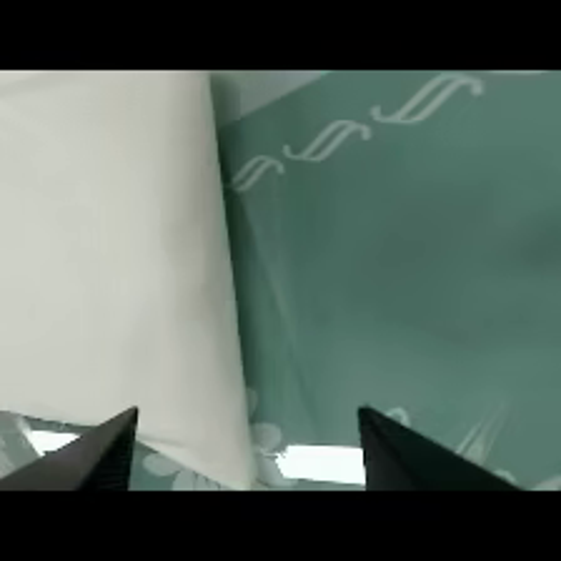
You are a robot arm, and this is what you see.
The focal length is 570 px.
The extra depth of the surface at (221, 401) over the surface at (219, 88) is 0.040 m.
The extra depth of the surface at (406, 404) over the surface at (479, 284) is 0.033 m.
